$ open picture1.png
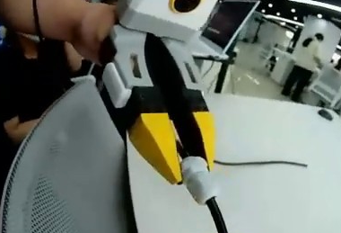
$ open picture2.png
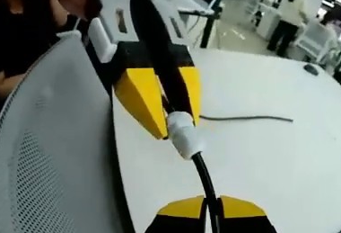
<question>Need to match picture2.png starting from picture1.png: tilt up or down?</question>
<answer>Down</answer>
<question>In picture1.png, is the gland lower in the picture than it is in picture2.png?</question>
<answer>Yes</answer>
